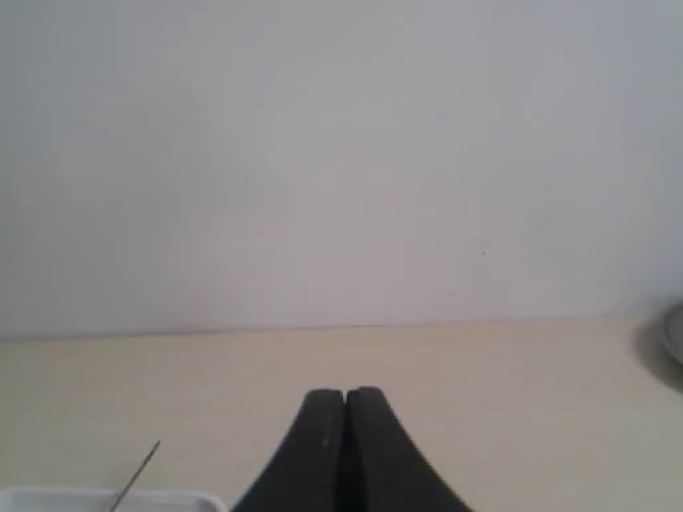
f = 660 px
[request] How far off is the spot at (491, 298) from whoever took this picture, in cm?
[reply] Approximately 67.7 centimeters.
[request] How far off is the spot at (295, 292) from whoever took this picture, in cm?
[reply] Approximately 68.6 centimeters.
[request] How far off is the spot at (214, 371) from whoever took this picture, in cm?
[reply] Approximately 63.1 centimeters.
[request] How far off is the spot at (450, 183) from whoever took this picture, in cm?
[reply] Approximately 62.6 centimeters.
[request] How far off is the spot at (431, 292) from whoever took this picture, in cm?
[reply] Approximately 67.8 centimeters.
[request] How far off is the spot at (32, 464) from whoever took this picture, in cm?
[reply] Approximately 51.8 centimeters.
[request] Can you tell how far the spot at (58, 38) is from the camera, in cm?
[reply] Approximately 58.6 centimeters.
